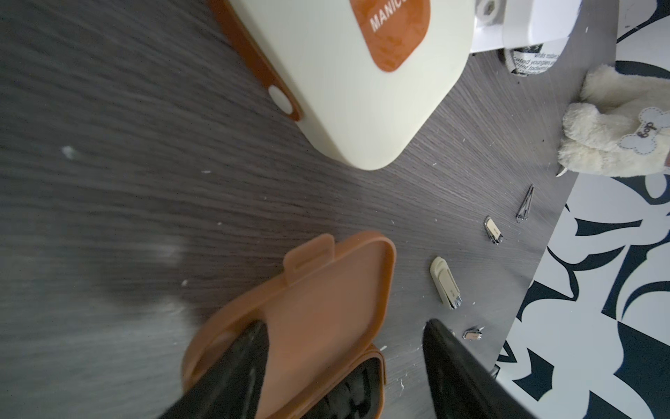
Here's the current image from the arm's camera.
Please determine how far apart the spot at column 421, row 24 and the spot at column 224, row 75 are. Answer in millimeters. ~84 mm
distance from camera to the spot at column 322, row 56 in millimeters? ~80 mm
Which one's nearer, the spot at column 489, row 261 or the spot at column 230, row 193? the spot at column 230, row 193
Find the depth of the spot at column 224, row 75. Answer in millimeters. ~88 mm
Estimate the camera's range to the spot at column 98, row 77. Answer in millimeters. ~70 mm
